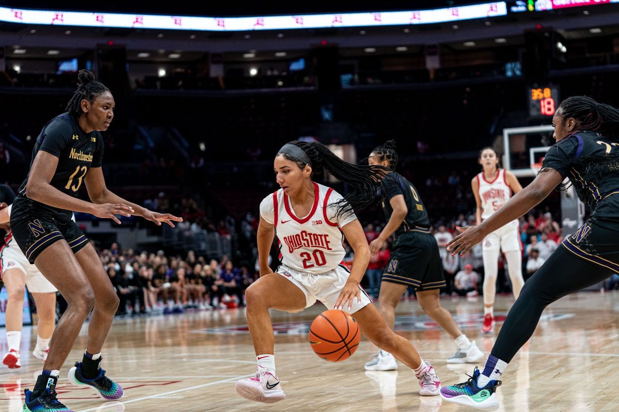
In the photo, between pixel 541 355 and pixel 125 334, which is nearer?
pixel 541 355

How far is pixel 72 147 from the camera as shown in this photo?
203 inches

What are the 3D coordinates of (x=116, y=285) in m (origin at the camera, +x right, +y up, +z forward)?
(-4.36, -1.79, 16.34)

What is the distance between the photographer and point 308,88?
116 ft

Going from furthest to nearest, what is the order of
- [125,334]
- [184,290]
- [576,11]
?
[576,11] → [184,290] → [125,334]

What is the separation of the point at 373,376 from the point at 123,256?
1320cm

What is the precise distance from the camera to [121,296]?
16484mm

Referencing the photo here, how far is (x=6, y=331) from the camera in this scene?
7.71 meters

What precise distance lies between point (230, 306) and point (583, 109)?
50.9 feet

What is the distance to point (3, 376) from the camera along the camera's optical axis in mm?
7098

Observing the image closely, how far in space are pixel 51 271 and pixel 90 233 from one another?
849 inches

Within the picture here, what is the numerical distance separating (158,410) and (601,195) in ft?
10.3

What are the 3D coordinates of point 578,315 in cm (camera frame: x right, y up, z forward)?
(431, -177, 1165)

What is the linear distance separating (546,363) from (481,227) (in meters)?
3.06

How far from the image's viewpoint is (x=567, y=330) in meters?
9.48

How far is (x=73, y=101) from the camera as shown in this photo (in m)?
5.30

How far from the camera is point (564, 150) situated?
414 centimetres

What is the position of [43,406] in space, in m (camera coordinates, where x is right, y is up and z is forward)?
(-1.70, -1.28, 4.64)

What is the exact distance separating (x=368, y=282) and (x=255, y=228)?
6.06m

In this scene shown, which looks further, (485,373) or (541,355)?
(541,355)

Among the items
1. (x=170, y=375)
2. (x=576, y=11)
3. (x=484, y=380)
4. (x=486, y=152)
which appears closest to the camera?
(x=484, y=380)

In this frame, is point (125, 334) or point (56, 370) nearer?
point (56, 370)

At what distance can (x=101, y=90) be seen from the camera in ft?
17.4
